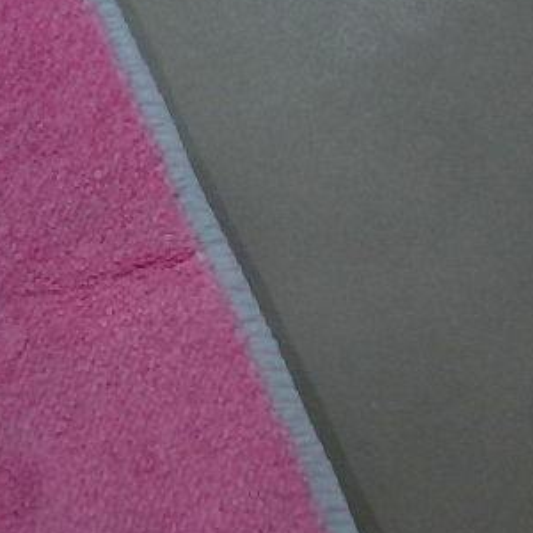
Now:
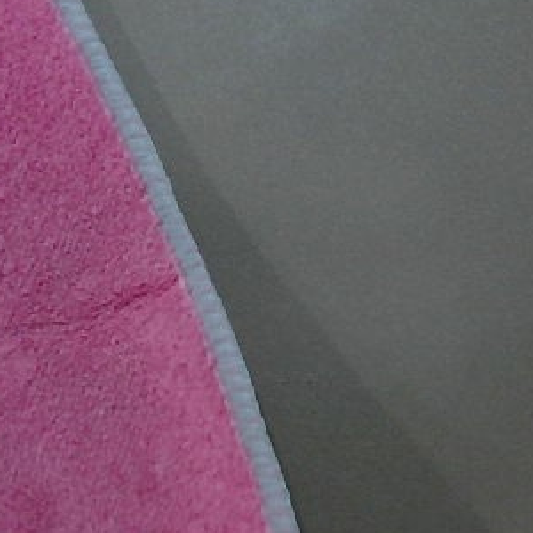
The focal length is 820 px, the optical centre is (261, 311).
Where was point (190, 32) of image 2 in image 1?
[267, 29]
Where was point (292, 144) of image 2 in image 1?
[369, 157]
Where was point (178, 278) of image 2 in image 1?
moved
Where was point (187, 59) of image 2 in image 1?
[261, 57]
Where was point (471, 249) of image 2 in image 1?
out of view
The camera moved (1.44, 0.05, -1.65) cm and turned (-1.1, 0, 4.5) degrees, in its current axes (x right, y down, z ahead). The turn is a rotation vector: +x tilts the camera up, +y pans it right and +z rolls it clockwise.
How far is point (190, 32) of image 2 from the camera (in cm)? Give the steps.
Same point in image 1: (267, 29)
Lens distortion: small
With the camera's turn undone = (267, 29) rotated by (1.1, 0, -4.5) degrees = (244, 12)
Shift in x = 244 - 190 = 54 px
Pixels from centre = 244 - 261 = -17 px
Depth = (focal length * move right - pixels from centre * move ahead) / shift = (820 * 1.44 - (-17) * (-1.65)) / 54 = (1180.8 - 28.05) / 54 = 1152.75 / 54 = 21.3 cm
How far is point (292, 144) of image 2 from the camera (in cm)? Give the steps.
Same point in image 1: (369, 157)
Lens distortion: small
With the camera's turn undone = (369, 157) rotated by (1.1, 0, -4.5) degrees = (356, 133)
Shift in x = 356 - 292 = 64 px
Pixels from centre = 356 - 261 = 95 px
Depth = (focal length * move right - pixels from centre * move ahead) / shift = (820 * 1.44 - 95 * (-1.65)) / 64 = (1180.8 - (-156.75)) / 64 = 1337.55 / 64 = 20.9 cm
